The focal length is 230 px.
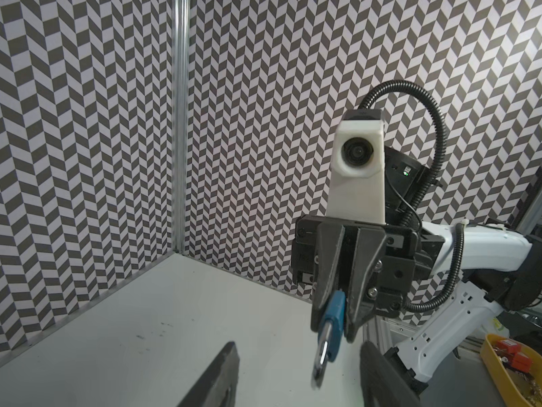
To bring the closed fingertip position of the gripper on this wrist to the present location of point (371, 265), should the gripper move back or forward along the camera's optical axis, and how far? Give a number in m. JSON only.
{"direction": "forward", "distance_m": 0.052}

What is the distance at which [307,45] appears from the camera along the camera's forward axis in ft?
2.019

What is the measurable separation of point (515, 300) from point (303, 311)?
1.664 feet

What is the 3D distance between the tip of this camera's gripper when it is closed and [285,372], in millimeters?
525

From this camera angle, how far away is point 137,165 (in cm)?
68.3

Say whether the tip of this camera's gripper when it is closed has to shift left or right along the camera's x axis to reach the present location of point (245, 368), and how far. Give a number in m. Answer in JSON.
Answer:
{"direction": "left", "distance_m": 0.068}

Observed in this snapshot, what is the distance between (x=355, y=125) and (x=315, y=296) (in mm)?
107

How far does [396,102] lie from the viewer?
57.7 cm

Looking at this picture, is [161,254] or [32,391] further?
[161,254]

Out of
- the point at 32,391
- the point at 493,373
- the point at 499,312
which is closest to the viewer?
the point at 499,312

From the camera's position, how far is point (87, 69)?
52.8 cm

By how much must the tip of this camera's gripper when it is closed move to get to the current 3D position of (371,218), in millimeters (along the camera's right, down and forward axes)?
(74, -47, 92)

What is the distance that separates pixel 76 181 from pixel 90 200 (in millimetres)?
52

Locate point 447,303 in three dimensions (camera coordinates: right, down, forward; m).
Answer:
(0.342, 0.180, 0.391)

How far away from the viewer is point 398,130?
58.8cm

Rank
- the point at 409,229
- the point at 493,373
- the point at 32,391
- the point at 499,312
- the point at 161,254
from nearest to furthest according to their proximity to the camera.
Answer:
the point at 409,229, the point at 499,312, the point at 32,391, the point at 493,373, the point at 161,254

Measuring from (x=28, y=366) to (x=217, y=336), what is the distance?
0.343m

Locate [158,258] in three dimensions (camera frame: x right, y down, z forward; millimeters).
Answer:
(-390, 189, 838)

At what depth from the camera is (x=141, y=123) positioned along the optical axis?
666 mm

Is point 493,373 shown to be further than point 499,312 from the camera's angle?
Yes

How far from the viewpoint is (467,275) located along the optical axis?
0.371m

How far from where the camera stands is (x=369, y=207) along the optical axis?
0.177 m

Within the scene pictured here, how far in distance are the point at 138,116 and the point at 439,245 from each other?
2.372 ft

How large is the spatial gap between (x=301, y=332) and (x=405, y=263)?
54.3 cm

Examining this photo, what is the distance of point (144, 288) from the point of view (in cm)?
68.1

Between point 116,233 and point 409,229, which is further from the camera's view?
point 116,233

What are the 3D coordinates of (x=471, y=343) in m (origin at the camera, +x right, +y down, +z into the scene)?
(0.650, 0.424, 0.635)
